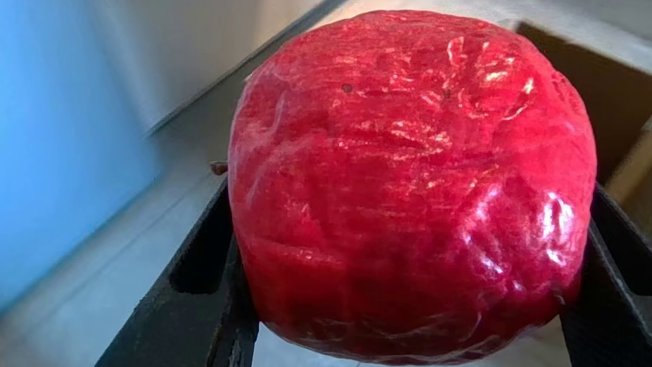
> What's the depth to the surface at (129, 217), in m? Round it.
~1.20 metres
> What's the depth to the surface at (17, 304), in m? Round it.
~1.06 metres
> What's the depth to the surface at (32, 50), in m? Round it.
~0.80 metres
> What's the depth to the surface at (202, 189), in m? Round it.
~1.25 metres
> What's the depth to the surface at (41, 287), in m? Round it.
~1.09 metres
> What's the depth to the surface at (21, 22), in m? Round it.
~0.76 metres
